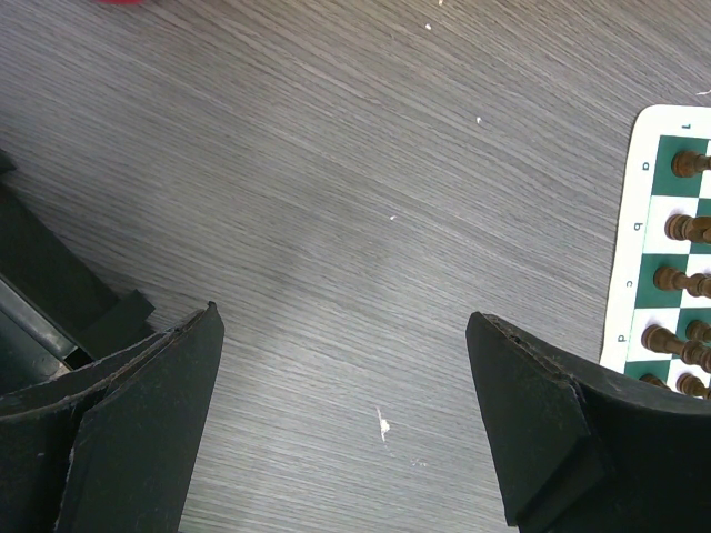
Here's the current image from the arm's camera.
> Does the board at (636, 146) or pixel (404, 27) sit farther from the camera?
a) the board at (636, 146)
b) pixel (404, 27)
a
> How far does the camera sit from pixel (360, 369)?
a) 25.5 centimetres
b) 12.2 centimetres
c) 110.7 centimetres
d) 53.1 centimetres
a
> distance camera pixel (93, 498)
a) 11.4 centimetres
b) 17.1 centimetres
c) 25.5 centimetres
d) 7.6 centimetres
d
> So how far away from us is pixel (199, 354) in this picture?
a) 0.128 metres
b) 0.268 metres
a
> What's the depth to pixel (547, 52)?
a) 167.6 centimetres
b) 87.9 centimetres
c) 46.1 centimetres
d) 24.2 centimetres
d
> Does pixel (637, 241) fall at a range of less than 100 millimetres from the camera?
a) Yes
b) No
b
